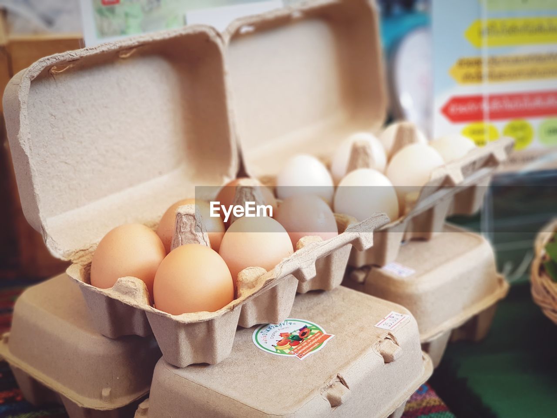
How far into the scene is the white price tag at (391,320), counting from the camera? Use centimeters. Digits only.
49.9
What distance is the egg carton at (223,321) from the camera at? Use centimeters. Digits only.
45.0
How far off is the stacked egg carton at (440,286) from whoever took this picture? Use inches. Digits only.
22.0
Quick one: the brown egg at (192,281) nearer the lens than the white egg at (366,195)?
yes
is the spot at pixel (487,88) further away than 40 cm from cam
yes
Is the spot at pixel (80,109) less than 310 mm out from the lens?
no
